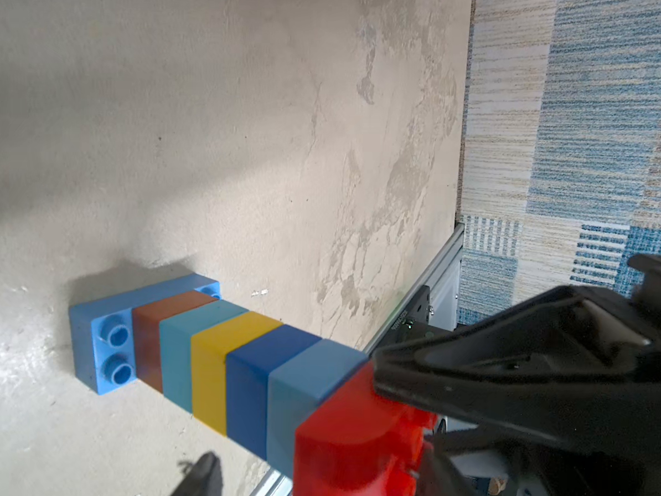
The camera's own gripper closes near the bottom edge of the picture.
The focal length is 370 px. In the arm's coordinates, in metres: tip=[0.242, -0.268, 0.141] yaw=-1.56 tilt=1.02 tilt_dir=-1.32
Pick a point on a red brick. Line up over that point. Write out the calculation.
Red brick: at (344, 474)
Spot straight below the gripper: (326, 471)
Offset right in the image ≈ 0.002 m
Offset up in the image ≈ 0.000 m
Image right, in the arm's axes = (cos(yaw), sin(yaw)) = (cos(-1.56), sin(-1.56)) = (0.011, -1.000)
Image up, in the arm's axes = (-sin(yaw), cos(yaw)) = (1.000, 0.011)
Move = offset right × image right + offset up × image up = 0.002 × (0.011, -1.000) + 0.000 × (1.000, 0.011) = (0.000, -0.002) m
Goal = tip + move = (0.242, -0.268) + (0.000, -0.002) = (0.242, -0.270) m
Distance to move = √(0.000² + (-0.002)²) = 0.002 m
Already lined up (within 0.02 m)? 0.002 < 0.02, so yes
